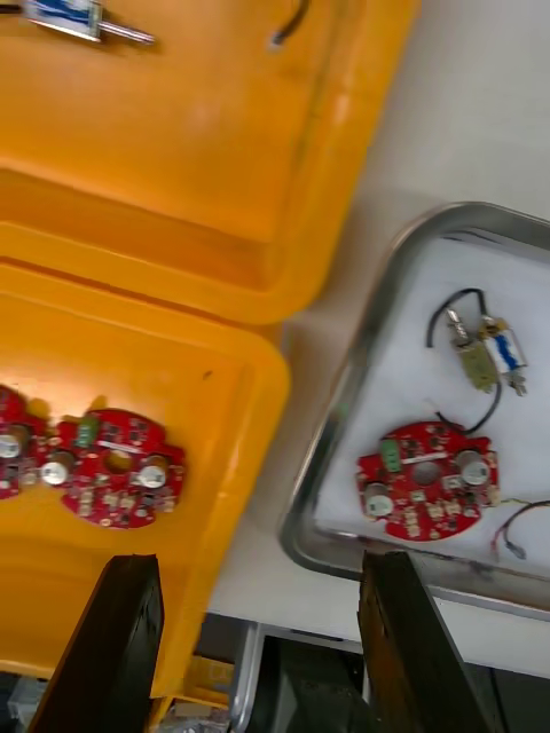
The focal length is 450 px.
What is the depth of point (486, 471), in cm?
27.5
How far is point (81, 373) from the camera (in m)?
0.280
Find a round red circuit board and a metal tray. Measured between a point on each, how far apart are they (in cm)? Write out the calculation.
Round red circuit board: at (418, 482), depth ≈ 30.0 cm
Metal tray: at (300, 538), depth ≈ 30.8 cm
Difference across the image ≈ 8.8 cm
Depth difference = 30.8 - 30.0 = 0.8 cm
Total distance = √(difference across the image² + depth difference²) = √(8.8² + 0.8²) = 8.8 cm
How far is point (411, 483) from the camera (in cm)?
29.9
